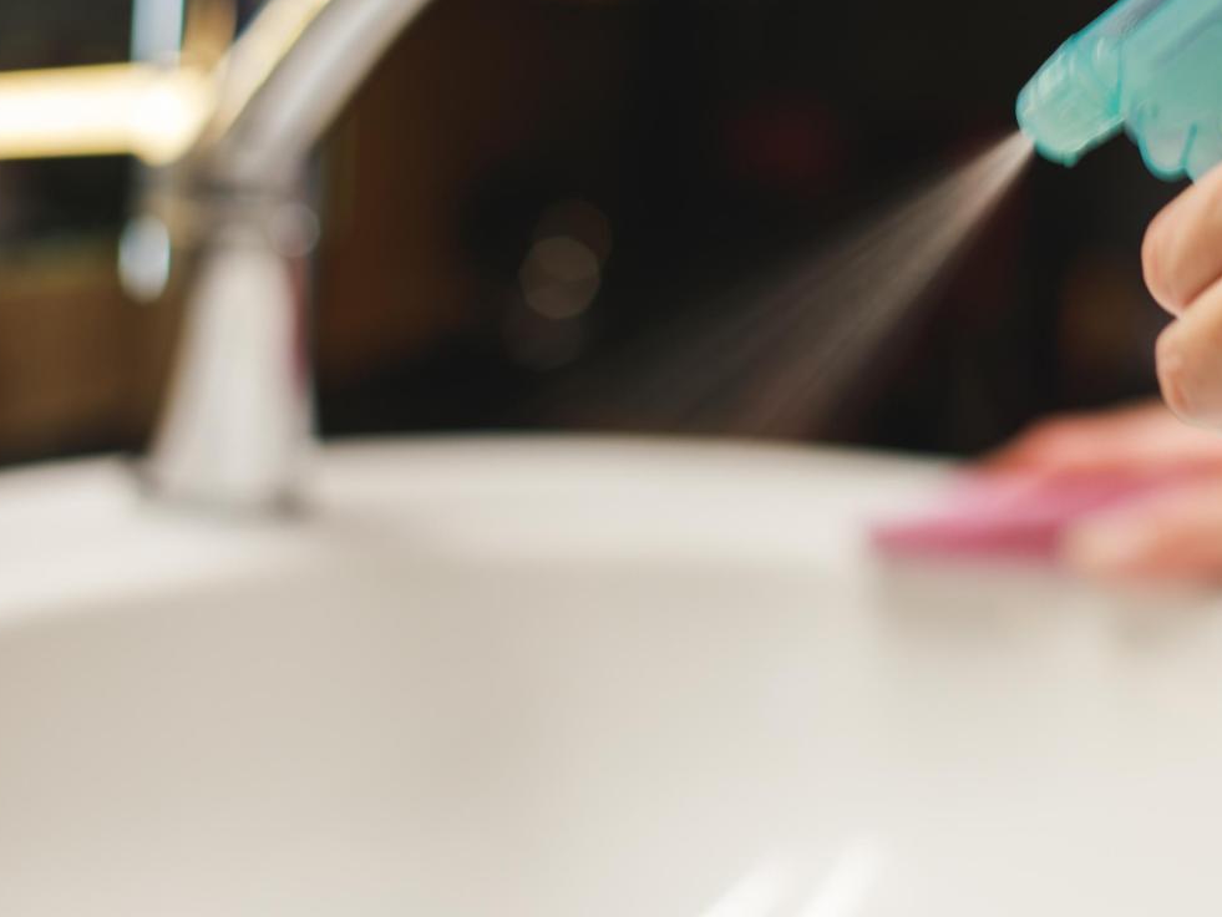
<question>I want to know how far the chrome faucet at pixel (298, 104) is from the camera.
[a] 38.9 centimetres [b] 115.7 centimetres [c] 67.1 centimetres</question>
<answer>[c]</answer>
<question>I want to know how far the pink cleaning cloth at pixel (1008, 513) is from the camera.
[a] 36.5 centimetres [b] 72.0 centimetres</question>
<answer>[b]</answer>
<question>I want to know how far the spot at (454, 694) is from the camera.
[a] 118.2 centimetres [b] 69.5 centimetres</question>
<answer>[b]</answer>
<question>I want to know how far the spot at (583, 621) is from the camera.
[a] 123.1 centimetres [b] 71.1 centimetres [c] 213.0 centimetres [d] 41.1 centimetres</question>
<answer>[b]</answer>
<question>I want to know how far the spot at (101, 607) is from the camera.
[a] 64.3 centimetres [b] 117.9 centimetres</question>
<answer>[a]</answer>
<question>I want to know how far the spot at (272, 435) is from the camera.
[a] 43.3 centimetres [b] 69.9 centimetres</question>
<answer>[b]</answer>
